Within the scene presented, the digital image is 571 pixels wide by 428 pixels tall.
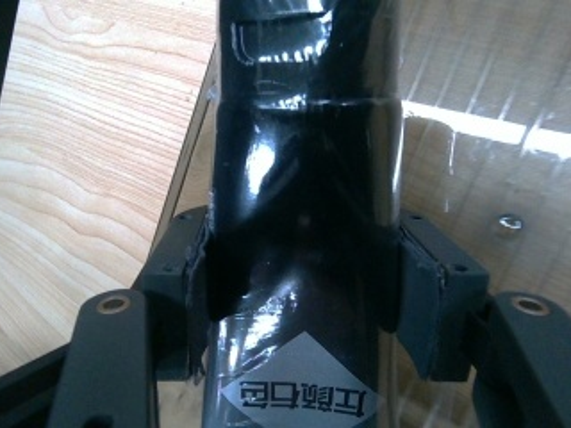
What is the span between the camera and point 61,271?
242mm

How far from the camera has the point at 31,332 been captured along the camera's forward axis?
10.17 inches

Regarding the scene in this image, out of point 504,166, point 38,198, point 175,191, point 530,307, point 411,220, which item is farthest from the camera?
point 38,198

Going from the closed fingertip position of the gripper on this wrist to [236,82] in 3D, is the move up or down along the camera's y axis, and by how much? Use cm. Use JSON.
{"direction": "up", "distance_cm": 3.2}

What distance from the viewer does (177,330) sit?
72mm

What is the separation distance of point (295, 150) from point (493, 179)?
90 mm

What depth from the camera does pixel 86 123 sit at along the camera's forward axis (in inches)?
8.98

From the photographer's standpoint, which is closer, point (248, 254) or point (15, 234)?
point (248, 254)

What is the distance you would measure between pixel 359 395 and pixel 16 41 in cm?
31.7

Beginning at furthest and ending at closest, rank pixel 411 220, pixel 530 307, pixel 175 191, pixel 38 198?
1. pixel 38 198
2. pixel 175 191
3. pixel 411 220
4. pixel 530 307

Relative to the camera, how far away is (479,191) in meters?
0.14

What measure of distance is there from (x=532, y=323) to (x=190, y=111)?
0.17 m

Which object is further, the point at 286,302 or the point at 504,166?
the point at 504,166

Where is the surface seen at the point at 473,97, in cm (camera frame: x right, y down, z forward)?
(6.4, -4.0, 13.6)

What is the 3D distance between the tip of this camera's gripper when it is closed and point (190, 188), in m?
0.10

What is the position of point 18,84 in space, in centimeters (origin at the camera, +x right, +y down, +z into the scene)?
(-18.8, -9.1, 26.1)

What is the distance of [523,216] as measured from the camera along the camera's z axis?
130 mm

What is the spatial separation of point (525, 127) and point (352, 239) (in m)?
0.09

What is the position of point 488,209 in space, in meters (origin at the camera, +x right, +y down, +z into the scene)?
(0.068, -0.001, 0.135)

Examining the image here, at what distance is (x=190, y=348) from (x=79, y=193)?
19.6 centimetres

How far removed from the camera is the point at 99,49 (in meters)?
0.22

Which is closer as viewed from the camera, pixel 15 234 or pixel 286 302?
pixel 286 302

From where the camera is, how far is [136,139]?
20.9 centimetres

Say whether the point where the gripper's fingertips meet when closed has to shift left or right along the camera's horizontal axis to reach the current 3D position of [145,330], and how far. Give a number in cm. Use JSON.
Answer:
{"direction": "left", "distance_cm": 2.5}

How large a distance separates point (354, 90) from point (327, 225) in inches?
1.04

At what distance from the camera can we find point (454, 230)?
0.14 metres

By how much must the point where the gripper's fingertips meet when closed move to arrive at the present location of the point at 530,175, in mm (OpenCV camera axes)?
(77, -19, 17)
